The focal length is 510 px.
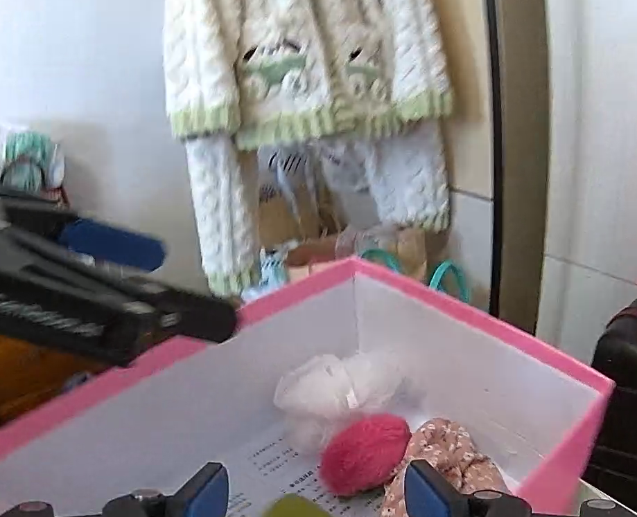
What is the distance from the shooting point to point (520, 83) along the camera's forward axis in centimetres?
101.5

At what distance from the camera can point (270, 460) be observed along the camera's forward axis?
1.113 feet

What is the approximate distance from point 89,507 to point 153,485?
4.9cm

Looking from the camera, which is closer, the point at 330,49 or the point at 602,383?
the point at 602,383

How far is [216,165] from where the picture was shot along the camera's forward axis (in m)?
0.955

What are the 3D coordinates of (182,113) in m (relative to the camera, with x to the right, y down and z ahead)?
(-0.231, -0.258, 0.852)

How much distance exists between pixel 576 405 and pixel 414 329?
0.124 m

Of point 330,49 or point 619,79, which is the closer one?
point 619,79

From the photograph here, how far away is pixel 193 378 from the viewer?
31.3 cm

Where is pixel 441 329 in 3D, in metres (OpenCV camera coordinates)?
(0.077, 0.043, 0.315)

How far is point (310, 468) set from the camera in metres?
0.331

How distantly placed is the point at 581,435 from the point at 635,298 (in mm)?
737

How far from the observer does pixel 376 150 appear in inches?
45.78

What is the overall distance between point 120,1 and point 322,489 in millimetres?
1405

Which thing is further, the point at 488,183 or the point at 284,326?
the point at 488,183

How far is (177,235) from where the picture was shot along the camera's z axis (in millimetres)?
1564

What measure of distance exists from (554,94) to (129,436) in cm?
84.2

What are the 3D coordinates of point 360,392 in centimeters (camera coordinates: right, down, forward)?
(2.8, 8.8, 33.0)

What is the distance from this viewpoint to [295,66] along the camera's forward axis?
879 mm

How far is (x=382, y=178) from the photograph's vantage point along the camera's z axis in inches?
47.10

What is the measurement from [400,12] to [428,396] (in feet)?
2.756

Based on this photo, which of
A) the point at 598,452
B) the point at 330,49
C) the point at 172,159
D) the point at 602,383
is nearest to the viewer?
the point at 602,383

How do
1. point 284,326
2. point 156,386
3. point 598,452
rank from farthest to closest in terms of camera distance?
1. point 598,452
2. point 284,326
3. point 156,386
